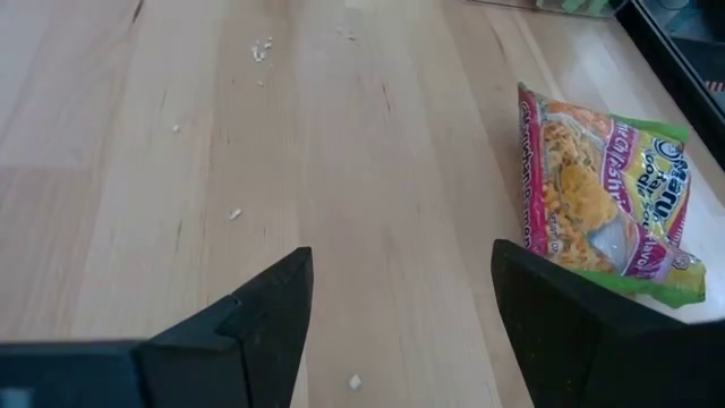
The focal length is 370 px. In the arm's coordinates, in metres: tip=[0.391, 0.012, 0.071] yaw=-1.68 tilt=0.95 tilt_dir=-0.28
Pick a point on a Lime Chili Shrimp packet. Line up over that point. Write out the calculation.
Lime Chili Shrimp packet: at (605, 164)
Going straight down, the gripper lands at: (345, 331)
Error right in the image: about 0.143 m
Error up in the image: about 0.091 m
Image right, in the arm's axes = (cos(yaw), sin(yaw)) = (cos(-1.68), sin(-1.68)) = (-0.109, -0.994)
Image up, in the arm's axes = (-sin(yaw), cos(yaw)) = (0.994, -0.109)
Move = error right * image right + error up * image up = 0.143 * (-0.109, -0.994) + 0.091 * (0.994, -0.109) = (0.075, -0.152) m
Goal = tip + move = (0.391, 0.012) + (0.075, -0.152) = (0.466, -0.140) m
Distance to move = sqrt(0.075^2 + (-0.152)^2) = 0.169 m
Lined up before the move (within 0.02 m)? 0.169 >= 0.02, so no
